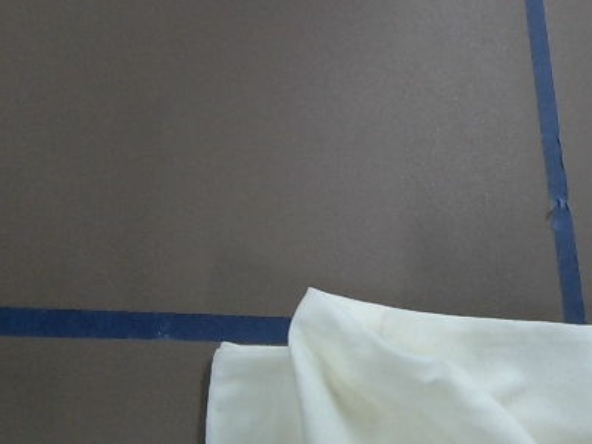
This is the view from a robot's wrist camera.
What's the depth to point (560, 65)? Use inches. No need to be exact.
13 inches
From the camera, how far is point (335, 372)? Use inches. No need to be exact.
10 inches
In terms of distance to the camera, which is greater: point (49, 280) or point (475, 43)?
Point (475, 43)
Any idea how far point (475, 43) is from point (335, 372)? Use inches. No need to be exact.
7 inches
